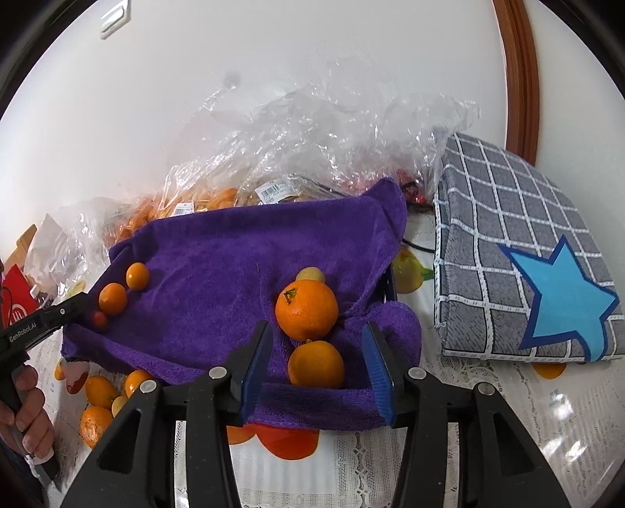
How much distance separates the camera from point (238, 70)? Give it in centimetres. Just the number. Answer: 29.2
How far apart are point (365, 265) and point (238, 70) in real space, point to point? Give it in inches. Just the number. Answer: 15.1
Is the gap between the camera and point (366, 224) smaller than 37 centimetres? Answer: yes
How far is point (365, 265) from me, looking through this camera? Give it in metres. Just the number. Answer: 0.213
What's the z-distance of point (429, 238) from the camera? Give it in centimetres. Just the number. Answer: 24.3
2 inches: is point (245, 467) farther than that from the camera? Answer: yes
